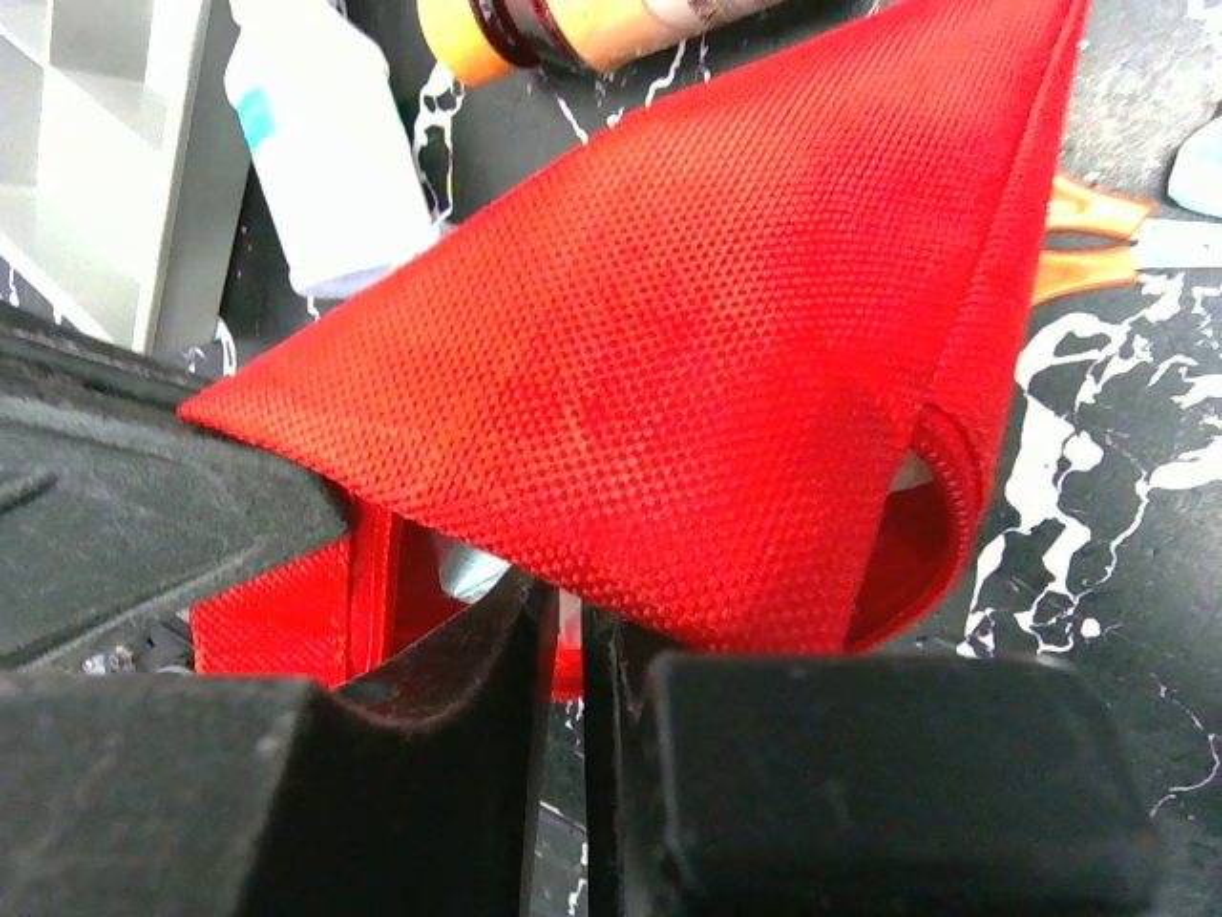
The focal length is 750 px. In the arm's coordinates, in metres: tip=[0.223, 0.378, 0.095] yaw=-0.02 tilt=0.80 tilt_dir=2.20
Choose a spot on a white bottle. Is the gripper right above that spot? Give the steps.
White bottle: at (308, 86)
Where the gripper would land: (722, 462)
Offset right in the image ~ -0.108 m
Offset up in the image ~ 0.101 m
Image right, in the arm's axes = (cos(yaw), sin(yaw)) = (cos(-0.02), sin(-0.02)) = (1.000, -0.020)
Image up, in the arm's axes = (-sin(yaw), cos(yaw)) = (0.020, 1.000)
Move = offset right * image right + offset up * image up = -0.108 * (1.000, -0.020) + 0.101 * (0.020, 1.000) = (-0.106, 0.103) m
New position = tip + move = (0.223, 0.378) + (-0.106, 0.103) = (0.117, 0.481) m
Length of the move = sqrt((-0.106)**2 + 0.103**2) = 0.148 m
Lined up (within 0.02 m)? 0.148 >= 0.02, so no
